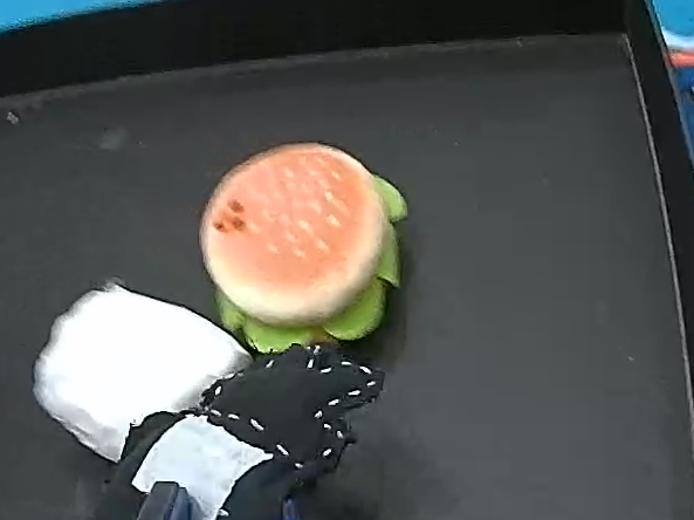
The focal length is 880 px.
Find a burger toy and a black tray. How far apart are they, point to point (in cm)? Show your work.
Burger toy: at (300, 244), depth ≈ 21.6 cm
Black tray: at (559, 408), depth ≈ 20.2 cm
Gap in the image plane ≈ 7.5 cm
Depth gap = 21.6 - 20.2 = 1.4 cm
Distance = sqrt(gap in the image plane^2 + depth gap^2) = sqrt(7.5^2 + 1.4^2) = 7.6 cm
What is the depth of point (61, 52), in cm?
32.6
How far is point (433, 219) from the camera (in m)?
0.247
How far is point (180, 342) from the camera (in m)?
0.214
